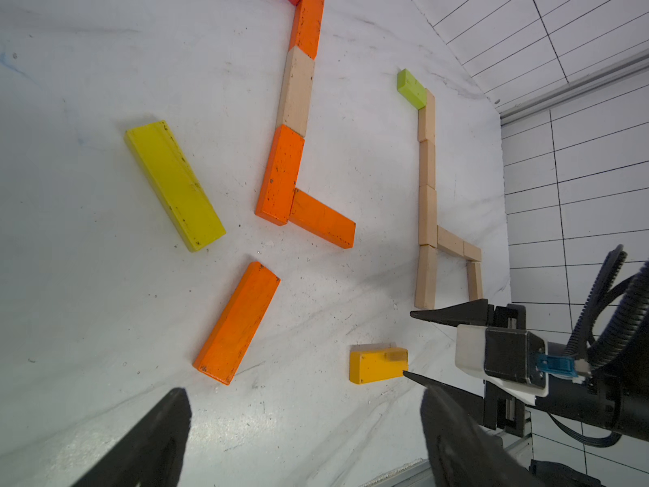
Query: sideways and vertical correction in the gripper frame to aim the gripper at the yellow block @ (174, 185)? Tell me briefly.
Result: It's 8.9 centimetres to the left and 3.5 centimetres up.
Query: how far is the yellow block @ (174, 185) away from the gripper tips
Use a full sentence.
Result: Distance from the claw tips to the yellow block @ (174, 185) is estimated at 16.2 centimetres.
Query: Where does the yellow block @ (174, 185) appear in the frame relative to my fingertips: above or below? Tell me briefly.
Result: The yellow block @ (174, 185) appears above the fingertips in the frame.
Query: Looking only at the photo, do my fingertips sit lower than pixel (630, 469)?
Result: No.
